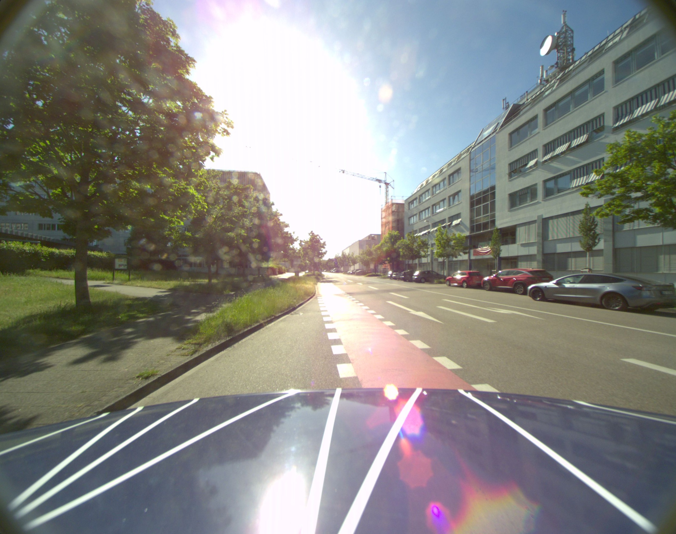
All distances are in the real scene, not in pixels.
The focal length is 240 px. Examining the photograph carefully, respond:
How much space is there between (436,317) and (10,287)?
18995mm

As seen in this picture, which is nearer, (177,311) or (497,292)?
(177,311)

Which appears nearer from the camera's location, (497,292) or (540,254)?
(497,292)

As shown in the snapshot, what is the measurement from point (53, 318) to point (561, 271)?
3241 centimetres

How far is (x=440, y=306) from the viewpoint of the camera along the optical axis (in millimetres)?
10493

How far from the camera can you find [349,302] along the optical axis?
12.2 metres

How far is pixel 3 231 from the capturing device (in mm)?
22267

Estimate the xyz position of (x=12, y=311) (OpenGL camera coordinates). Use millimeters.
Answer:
(-10052, -1285, -7299)

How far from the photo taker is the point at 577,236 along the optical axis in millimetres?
20525

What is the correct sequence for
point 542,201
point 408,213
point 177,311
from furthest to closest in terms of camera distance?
point 408,213
point 542,201
point 177,311

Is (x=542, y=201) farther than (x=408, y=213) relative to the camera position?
No

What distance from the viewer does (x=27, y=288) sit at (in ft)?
37.9

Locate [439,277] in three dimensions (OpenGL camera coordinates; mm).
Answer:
(11875, -912, -28186)

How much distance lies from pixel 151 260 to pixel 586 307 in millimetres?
42910

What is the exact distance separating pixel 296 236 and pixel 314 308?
904 inches

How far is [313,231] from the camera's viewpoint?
41273 mm

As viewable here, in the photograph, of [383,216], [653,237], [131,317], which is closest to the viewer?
[131,317]

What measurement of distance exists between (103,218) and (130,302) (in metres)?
4.00

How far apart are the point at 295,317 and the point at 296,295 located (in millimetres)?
3909

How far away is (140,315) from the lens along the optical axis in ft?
24.8

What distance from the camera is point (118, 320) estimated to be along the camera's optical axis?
6.64 meters

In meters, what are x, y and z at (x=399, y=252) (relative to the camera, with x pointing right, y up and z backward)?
(9.97, 2.89, -39.61)

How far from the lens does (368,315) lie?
8.81 meters
